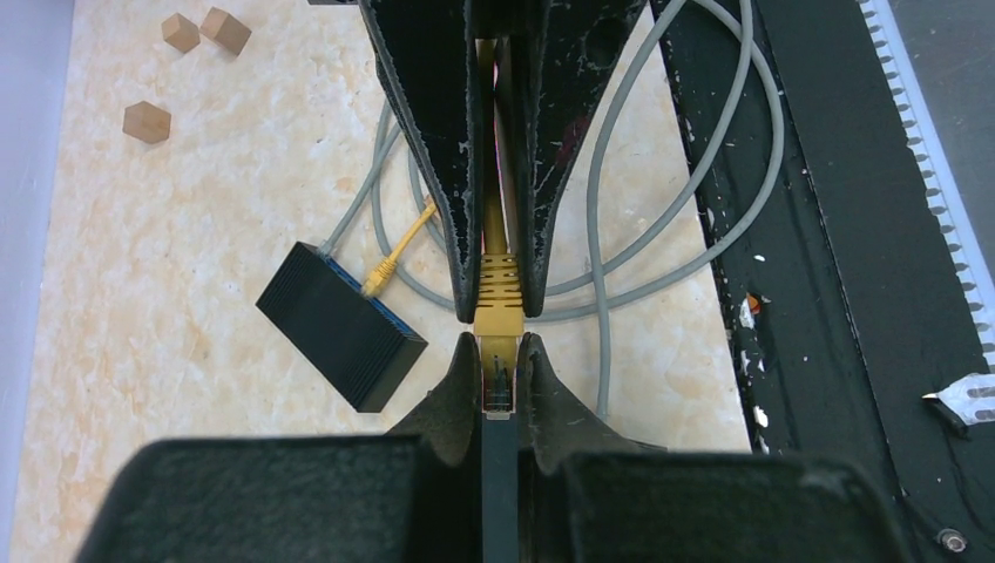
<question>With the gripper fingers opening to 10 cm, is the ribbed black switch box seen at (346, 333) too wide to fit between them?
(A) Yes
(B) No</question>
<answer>(B) No</answer>
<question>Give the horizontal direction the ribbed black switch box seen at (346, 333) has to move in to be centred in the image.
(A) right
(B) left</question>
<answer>(A) right</answer>
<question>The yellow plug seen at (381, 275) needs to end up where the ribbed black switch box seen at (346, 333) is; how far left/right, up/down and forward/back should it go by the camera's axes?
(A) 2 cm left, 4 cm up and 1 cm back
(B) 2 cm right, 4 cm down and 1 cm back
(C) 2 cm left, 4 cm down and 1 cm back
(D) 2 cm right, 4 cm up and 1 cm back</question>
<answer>(C) 2 cm left, 4 cm down and 1 cm back</answer>
